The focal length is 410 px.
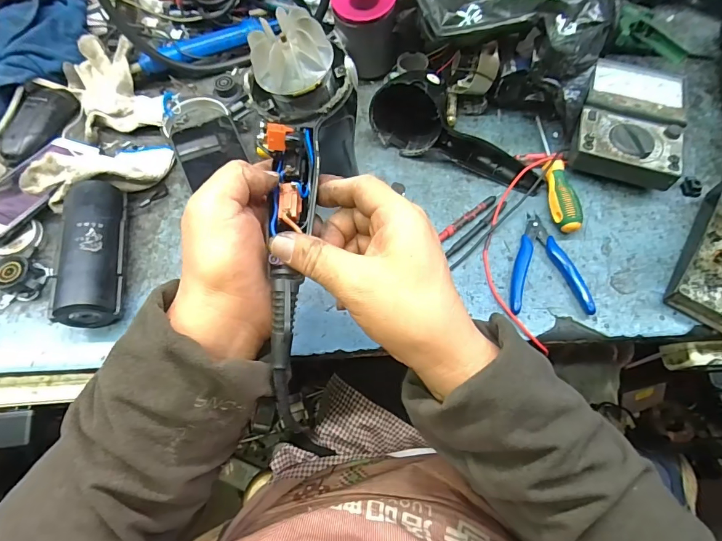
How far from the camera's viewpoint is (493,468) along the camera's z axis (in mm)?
257

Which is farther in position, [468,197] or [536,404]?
[468,197]

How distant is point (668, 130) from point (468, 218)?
24.6cm

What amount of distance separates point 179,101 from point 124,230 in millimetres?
204

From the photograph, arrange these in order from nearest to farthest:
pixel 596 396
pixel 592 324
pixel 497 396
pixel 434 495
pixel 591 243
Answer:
pixel 497 396
pixel 434 495
pixel 592 324
pixel 591 243
pixel 596 396

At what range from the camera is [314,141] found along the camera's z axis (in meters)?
0.309

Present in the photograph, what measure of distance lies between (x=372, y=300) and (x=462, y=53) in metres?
0.388

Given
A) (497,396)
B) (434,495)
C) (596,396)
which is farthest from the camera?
(596,396)

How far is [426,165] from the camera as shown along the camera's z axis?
50.2cm

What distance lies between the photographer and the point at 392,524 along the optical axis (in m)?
0.283

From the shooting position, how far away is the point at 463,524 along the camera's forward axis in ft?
1.015

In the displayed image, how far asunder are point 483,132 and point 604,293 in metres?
0.244

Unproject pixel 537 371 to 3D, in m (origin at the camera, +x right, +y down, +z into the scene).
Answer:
(0.111, 0.063, 0.256)

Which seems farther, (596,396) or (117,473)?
(596,396)

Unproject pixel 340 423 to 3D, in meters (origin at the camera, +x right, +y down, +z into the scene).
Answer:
(-0.025, 0.185, 0.493)

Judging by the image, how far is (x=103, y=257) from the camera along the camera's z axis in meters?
0.404

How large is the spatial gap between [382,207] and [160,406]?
6.97 inches

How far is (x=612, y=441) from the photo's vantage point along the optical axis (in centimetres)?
27.9

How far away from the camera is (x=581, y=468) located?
0.818 feet

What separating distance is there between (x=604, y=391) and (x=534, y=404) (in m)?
0.813

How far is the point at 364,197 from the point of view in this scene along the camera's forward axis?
269mm

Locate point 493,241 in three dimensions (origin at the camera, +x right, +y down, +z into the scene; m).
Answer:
(0.146, -0.032, 0.450)

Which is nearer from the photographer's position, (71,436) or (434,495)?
(71,436)
